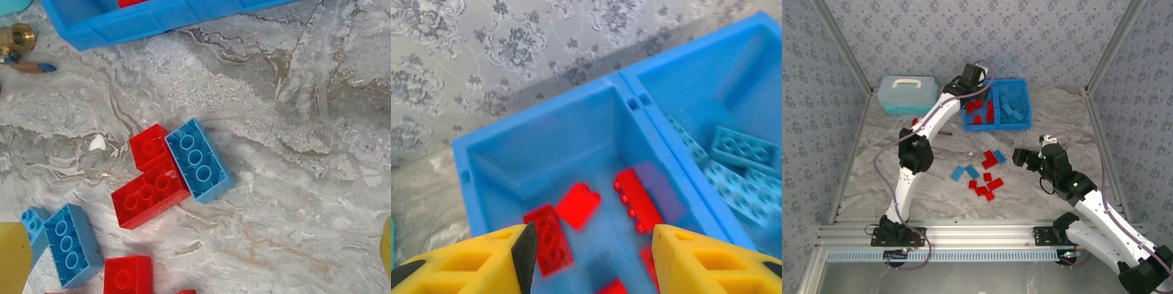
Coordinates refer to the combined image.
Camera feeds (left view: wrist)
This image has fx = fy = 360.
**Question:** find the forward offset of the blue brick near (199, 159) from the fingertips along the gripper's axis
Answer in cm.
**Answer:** 18.1cm

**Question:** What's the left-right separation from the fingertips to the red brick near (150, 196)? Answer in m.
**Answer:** 0.044m to the left

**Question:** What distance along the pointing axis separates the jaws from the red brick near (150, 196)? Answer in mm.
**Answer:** 170mm

